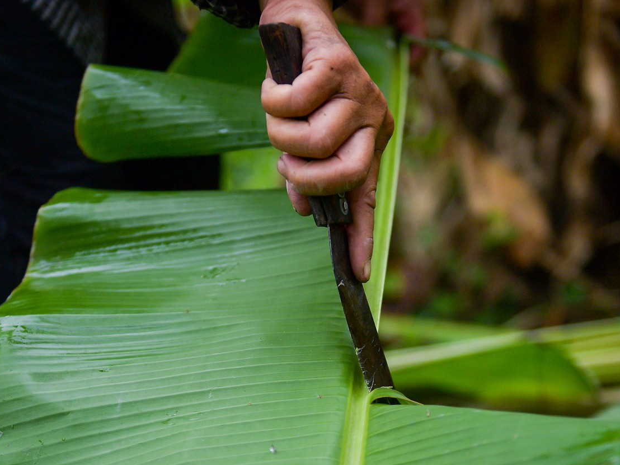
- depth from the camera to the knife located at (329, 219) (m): 0.49
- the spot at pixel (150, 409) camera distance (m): 0.50
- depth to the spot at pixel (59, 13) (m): 0.72
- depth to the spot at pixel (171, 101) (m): 0.64
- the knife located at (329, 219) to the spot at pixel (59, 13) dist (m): 0.39
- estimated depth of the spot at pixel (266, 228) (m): 0.63
